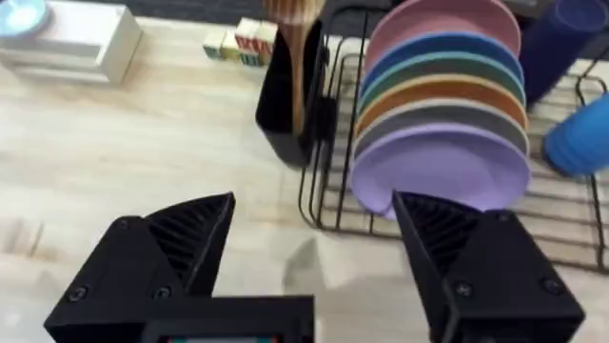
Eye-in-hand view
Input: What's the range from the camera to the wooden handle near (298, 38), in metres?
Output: Roughly 0.35 metres
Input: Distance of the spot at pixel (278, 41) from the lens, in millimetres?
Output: Roughly 401 millimetres
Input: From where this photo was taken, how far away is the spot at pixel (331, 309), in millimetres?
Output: Roughly 412 millimetres
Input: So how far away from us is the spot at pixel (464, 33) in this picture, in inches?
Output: Roughly 14 inches
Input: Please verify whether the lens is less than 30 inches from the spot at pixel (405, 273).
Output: Yep
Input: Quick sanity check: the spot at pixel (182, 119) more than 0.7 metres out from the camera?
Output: Nope
